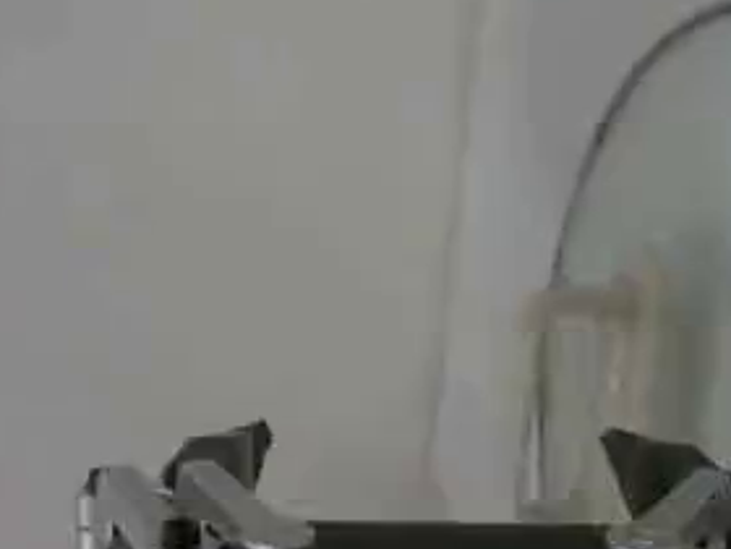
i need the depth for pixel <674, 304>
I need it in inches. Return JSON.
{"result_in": 13.1}
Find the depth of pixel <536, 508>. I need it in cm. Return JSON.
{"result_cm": 47.8}
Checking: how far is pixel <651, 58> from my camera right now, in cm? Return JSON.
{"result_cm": 35.1}
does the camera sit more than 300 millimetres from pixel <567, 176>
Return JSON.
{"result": true}
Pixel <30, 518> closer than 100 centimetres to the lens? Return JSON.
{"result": true}
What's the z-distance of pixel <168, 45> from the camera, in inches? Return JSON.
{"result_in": 25.1}
